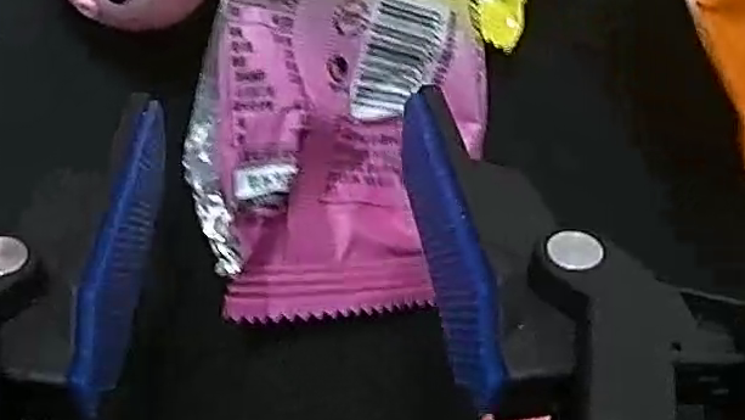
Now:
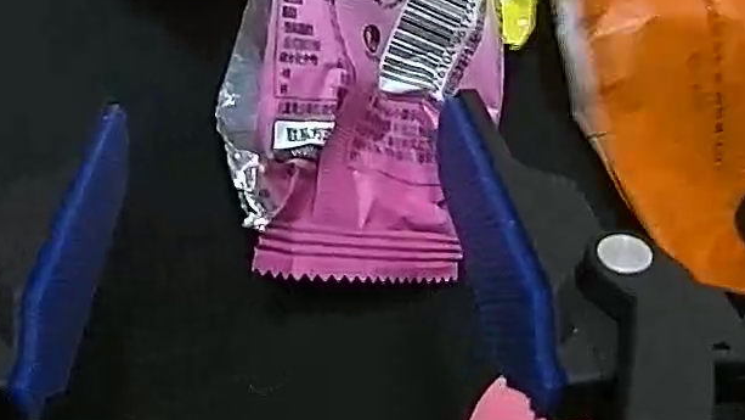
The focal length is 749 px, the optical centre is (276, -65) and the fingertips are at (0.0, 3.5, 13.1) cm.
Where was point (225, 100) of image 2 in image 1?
[193, 147]
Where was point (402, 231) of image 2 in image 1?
[385, 259]
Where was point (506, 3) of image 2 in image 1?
[488, 6]
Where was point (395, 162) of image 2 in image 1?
[376, 189]
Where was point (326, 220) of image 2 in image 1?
[301, 260]
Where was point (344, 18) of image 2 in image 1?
[302, 56]
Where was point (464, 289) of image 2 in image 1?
[436, 306]
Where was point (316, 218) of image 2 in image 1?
[290, 259]
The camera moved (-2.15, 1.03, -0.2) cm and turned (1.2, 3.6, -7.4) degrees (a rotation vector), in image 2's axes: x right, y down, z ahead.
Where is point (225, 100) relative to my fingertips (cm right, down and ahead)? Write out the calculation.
Same point in image 1: (193, 147)
Lens distortion: small
With the camera's turn undone = (193, 147) rotated by (-1.2, -3.6, 7.4) degrees = (116, 151)
Parallax in x = 116 − 225 = -109 px
Pixels from centre = 116 − 276 = -160 px
Depth = (focal length × move right − pixels from centre × move ahead) / parallax = (749 × (-2.15) − (-160) × (-0.2)) / (-109) = (-1610.35 − 32) / (-109) = -1642.35 / (-109) = 15.1 cm
Right of the camera = (x − centre x) × depth / focal length = (225 − 276) × 15.1 / 749 = -1.0 cm
Down from the camera = (y − centre y) × depth / focal length = (100 − (-65)) × 15.1 / 749 = 3.3 cm
From the fingertips = (right, down, depth) − fingertips = (-1.0, 3.3, 15.1) − (0.0, 3.5, 13.1) = (-1.0, -0.2, 2.0) cm
Between the fingers? no
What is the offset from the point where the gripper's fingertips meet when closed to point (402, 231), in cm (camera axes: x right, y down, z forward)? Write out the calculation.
Same point in image 1: (385, 259)
Lens distortion: large, but it has little effect on this depth
With the camera's turn undone = (385, 259) rotated by (-1.2, -3.6, 7.4) degrees = (295, 284)
Parallax in x = 295 − 402 = -107 px
Pixels from centre = 295 − 276 = 19 px
Depth = (focal length × move right − pixels from centre × move ahead) / parallax = (749 × (-2.15) − 19 × (-0.2)) / (-107) = (-1610.35 − (-3.8)) / (-107) = -1606.55 / (-107) = 15.0 cm
Right of the camera ≈ 2.7 cm
Down from the camera ≈ 6.3 cm
From the fingertips = (right, down, depth) − fingertips = (2.7, 6.3, 15.0) − (0.0, 3.5, 13.1) = (2.7, 2.8, 1.9) cm
Between the fingers? no
